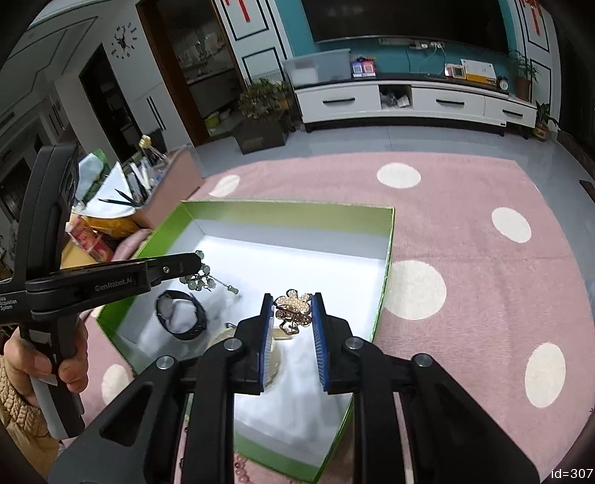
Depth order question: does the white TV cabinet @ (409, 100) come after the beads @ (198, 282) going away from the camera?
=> Yes.
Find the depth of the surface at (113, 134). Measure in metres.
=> 2.524
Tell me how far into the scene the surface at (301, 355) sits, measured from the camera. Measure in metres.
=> 0.186
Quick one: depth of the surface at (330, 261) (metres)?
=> 0.249
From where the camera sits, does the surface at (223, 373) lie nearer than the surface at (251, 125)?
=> Yes.
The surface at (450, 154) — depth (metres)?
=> 0.325
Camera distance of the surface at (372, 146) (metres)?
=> 1.316
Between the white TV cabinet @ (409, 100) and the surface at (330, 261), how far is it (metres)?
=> 1.669
